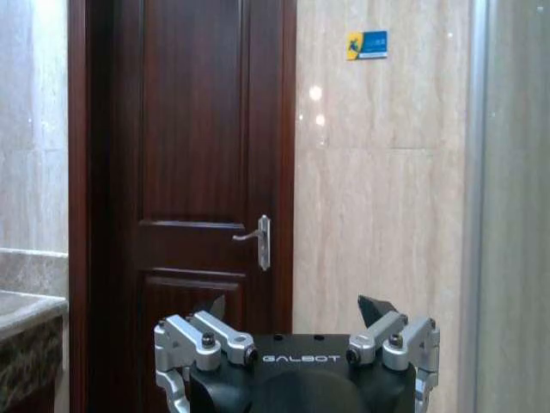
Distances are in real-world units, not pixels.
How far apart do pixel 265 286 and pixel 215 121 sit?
494mm

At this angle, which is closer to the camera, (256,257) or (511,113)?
(511,113)

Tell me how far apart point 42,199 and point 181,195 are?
1.687ft

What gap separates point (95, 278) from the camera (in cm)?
104.5

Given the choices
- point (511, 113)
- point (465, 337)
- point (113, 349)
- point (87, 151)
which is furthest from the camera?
point (113, 349)

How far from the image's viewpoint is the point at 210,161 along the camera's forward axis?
41.28 inches

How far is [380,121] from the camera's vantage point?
89.3 centimetres

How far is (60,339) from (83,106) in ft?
2.092

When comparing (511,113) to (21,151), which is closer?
(511,113)

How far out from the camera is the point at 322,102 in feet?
2.973

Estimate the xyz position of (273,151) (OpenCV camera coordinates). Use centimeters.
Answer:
(-1.5, -15.9, 100.8)

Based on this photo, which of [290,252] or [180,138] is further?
[180,138]

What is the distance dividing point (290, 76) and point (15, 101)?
1.048 meters

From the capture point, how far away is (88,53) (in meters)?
0.995

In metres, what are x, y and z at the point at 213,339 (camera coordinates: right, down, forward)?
(-0.030, 0.045, 0.130)

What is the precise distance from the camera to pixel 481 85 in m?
0.818

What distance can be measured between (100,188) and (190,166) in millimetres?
347

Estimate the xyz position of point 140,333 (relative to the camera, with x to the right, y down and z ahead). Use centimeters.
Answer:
(-54.2, 36.5, 109.9)

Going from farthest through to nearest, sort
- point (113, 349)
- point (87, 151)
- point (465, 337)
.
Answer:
point (113, 349)
point (87, 151)
point (465, 337)

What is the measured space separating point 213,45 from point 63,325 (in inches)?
37.14

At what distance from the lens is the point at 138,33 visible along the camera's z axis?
3.541 feet

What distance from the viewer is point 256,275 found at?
1.033 metres

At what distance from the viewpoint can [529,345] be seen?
68.8 cm
